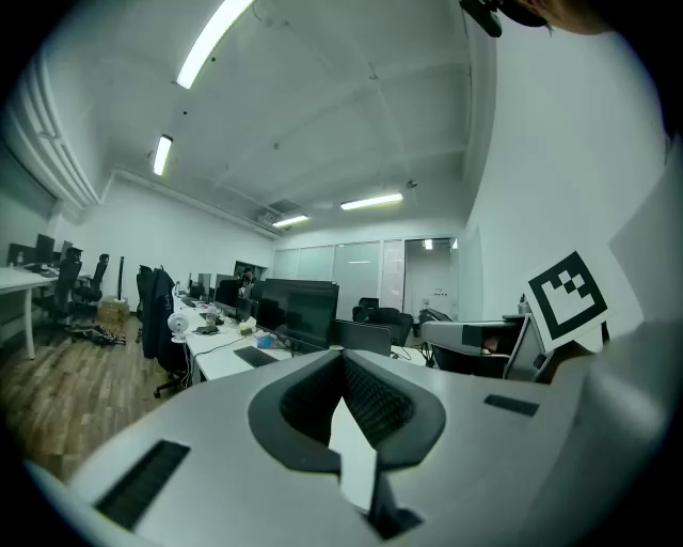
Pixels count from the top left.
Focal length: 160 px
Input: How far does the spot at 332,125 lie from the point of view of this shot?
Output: ~228.2 cm
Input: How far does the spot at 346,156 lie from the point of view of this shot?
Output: ~303.8 cm
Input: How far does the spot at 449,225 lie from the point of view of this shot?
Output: ~331.4 cm
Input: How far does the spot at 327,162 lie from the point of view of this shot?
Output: ~325.5 cm
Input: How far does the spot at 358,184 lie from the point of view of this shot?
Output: ~392.7 cm
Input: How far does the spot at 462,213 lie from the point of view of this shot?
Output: ~318.6 cm
